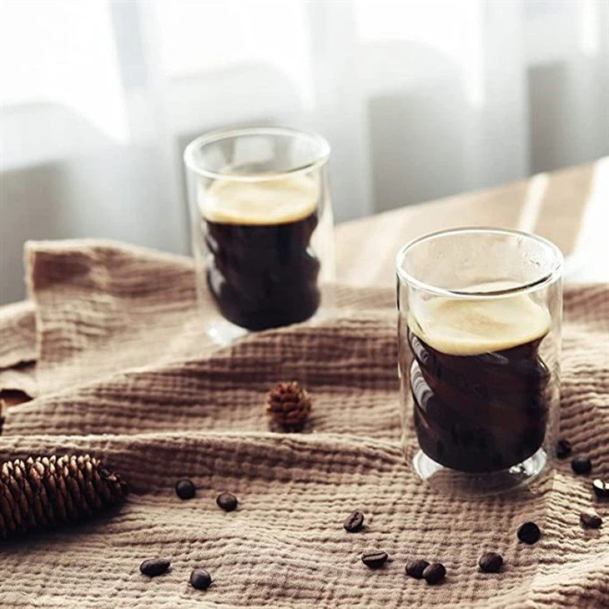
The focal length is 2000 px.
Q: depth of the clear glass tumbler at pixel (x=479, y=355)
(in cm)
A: 79.8 cm
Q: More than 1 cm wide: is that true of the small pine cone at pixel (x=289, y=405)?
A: Yes
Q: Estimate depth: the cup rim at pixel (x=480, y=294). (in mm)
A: 789 mm
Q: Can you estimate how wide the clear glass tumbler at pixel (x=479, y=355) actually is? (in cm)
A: 6.6 cm
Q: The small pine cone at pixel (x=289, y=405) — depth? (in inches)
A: 34.8 in
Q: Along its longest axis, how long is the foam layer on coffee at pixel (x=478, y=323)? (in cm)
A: 5.7 cm
